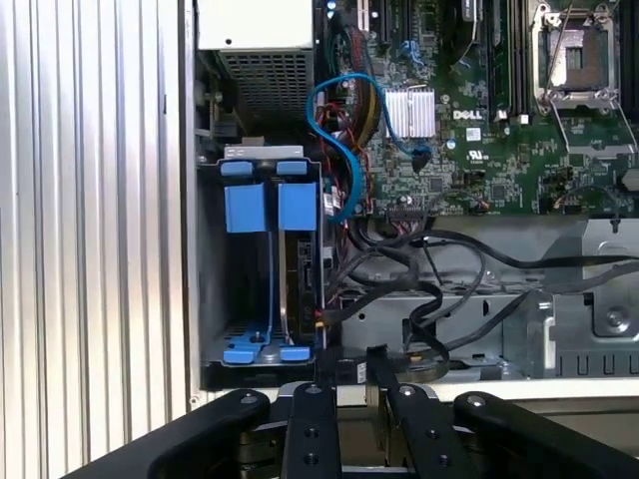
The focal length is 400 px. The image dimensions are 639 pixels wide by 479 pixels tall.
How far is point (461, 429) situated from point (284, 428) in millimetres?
47

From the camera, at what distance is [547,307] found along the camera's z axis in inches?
8.78

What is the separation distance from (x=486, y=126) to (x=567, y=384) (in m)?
0.238

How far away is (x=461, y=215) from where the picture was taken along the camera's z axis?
1.193ft

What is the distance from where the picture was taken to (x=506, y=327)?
0.898ft

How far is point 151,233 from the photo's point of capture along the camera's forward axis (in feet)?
1.197

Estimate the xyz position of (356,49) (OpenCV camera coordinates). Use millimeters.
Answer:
(28, -143, 287)

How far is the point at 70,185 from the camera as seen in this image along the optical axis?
14.21 inches

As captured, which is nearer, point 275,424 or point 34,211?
point 275,424

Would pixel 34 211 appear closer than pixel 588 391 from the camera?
No

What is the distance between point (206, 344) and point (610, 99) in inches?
15.96

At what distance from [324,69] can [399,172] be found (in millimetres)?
110

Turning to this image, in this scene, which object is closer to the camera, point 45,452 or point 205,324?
point 205,324

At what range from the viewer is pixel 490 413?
9.9 centimetres

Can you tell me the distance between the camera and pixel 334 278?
24.8 cm

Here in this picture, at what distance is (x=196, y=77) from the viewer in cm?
21.6

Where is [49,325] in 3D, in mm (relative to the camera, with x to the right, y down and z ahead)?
(-247, 74, 359)

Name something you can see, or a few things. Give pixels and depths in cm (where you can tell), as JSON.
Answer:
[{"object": "blue data cable", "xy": [356, 172]}, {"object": "disk", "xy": [301, 270], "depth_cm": 22.7}]
